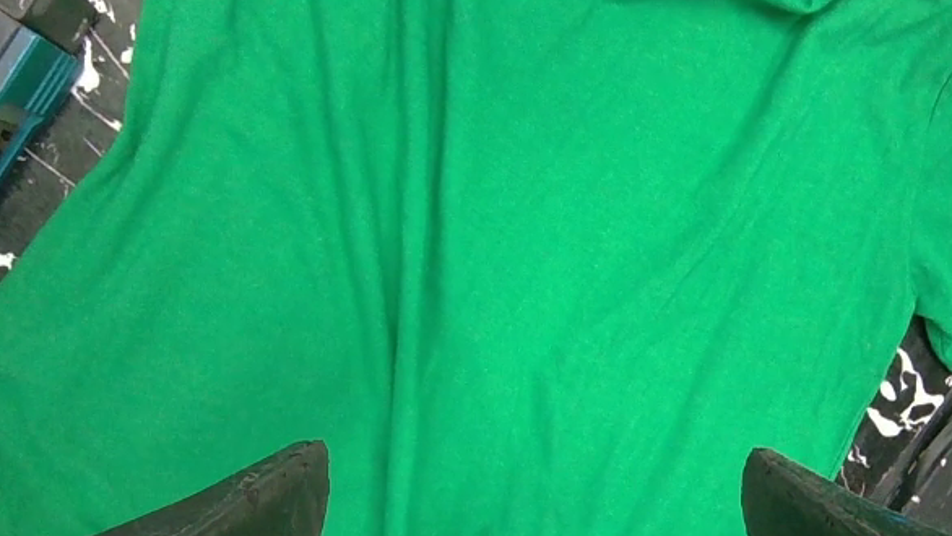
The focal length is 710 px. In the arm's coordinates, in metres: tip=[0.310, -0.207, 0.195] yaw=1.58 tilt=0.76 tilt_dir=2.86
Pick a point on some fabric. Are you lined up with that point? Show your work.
Fabric: pixel (523, 234)
Going straight down, the gripper lands at: (437, 358)
Gap right in the image ≈ 0.039 m
Gap up in the image ≈ 0.054 m
Image right, in the arm's axes = (cos(yaw), sin(yaw)) = (cos(1.58), sin(1.58)) = (-0.009, 1.000)
Image up, in the arm's axes = (-sin(yaw), cos(yaw)) = (-1.000, -0.009)
Move = gap right × image right + gap up × image up = 0.039 × (-0.009, 1.000) + 0.054 × (-1.000, -0.009) = (-0.054, 0.039) m
Target = tip + move = (0.310, -0.207) + (-0.054, 0.039) = (0.256, -0.168) m
Distance to move = √((-0.054)² + 0.039²) = 0.067 m
Lined up (within 0.02 m)? 0.067 ≥ 0.02, so no
